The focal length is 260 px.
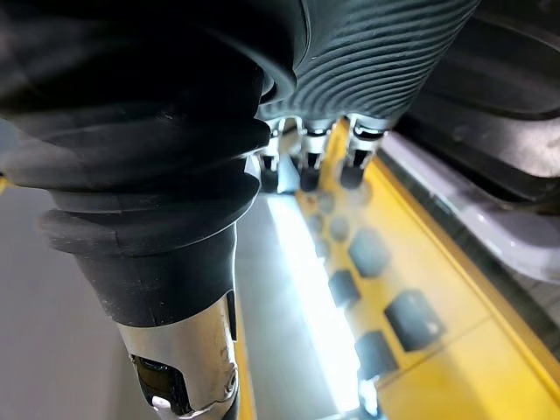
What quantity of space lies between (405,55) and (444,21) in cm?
1.2

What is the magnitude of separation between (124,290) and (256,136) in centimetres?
5.4

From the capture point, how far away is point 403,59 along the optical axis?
0.09 m

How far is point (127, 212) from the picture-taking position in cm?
6.1

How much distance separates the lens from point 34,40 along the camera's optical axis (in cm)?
4.5

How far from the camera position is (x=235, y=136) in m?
0.06

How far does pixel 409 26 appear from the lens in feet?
0.24

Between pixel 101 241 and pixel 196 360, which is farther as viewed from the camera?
pixel 196 360

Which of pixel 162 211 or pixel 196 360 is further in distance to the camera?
pixel 196 360

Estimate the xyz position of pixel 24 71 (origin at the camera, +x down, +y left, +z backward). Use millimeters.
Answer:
(-23, 38, -40)

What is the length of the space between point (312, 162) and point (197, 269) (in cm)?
13.6

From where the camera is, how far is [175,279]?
0.07 metres

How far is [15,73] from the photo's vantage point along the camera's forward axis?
0.04 m

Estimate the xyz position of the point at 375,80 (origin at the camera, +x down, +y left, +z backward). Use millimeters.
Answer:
(-48, -36, -93)

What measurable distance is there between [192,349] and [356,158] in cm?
14.5

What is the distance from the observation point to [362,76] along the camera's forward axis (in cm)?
9.0

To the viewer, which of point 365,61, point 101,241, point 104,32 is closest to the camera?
point 104,32

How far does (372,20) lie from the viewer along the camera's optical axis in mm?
69

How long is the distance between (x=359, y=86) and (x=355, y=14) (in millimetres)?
31

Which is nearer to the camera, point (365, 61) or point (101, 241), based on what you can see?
point (101, 241)

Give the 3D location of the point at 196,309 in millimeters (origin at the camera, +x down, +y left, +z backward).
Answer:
(28, 24, -81)

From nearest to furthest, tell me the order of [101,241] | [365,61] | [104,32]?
1. [104,32]
2. [101,241]
3. [365,61]
